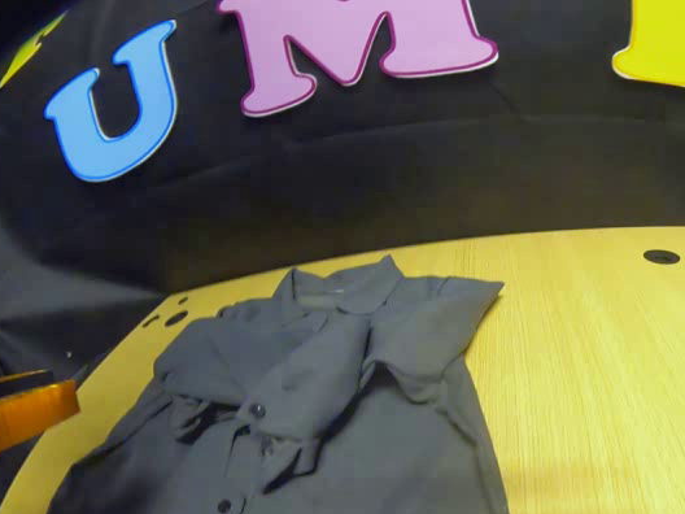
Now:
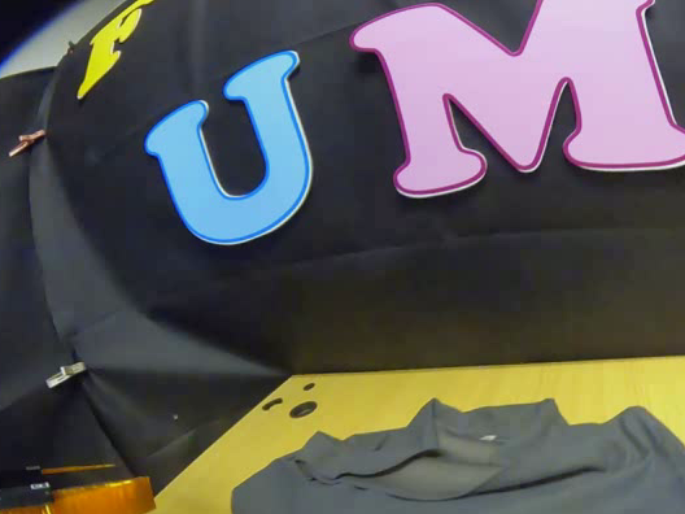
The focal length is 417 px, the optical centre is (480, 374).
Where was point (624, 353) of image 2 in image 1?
[452, 236]
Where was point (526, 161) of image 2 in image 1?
[348, 77]
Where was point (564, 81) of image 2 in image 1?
[384, 13]
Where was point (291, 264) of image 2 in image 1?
[160, 189]
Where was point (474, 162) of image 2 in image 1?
[306, 83]
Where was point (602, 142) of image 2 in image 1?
[413, 55]
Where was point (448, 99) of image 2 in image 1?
[287, 39]
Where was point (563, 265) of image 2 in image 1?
[385, 159]
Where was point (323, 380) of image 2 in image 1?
[194, 293]
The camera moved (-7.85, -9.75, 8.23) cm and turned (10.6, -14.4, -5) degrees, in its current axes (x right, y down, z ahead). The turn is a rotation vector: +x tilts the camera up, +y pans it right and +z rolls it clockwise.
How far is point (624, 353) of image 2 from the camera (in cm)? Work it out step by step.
Same point in image 1: (452, 236)
Lens distortion: too large to triangulate
Estimated depth: about 62.2 cm
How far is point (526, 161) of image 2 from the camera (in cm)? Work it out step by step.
Same point in image 1: (348, 77)
Lens distortion: too large to triangulate
Estimated depth: about 42.1 cm
